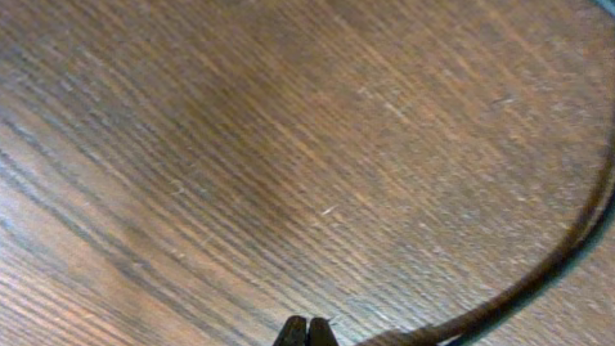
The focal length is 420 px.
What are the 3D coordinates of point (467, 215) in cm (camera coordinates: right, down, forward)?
(4.7, 1.3, 12.1)

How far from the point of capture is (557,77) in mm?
118

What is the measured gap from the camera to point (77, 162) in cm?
11.0

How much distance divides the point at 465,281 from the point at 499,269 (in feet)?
0.04

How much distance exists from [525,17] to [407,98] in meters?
0.04

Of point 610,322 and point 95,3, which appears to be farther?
point 610,322

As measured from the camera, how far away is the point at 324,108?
114 millimetres

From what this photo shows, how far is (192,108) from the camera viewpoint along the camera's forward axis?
0.363 feet

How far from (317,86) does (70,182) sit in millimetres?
70

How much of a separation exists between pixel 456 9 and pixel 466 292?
0.08m

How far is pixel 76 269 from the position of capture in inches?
4.45

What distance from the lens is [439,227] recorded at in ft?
0.40

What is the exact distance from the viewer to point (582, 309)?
0.13m

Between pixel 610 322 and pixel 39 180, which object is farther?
pixel 610 322

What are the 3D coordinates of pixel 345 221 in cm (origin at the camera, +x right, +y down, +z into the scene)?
(1.1, 1.4, 11.8)

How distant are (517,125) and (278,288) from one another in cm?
8.3

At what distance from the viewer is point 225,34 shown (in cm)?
10.9

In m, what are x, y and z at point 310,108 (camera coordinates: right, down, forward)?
(0.001, -0.017, 0.113)

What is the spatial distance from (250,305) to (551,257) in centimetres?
9.2

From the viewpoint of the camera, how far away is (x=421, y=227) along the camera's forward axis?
0.12 m
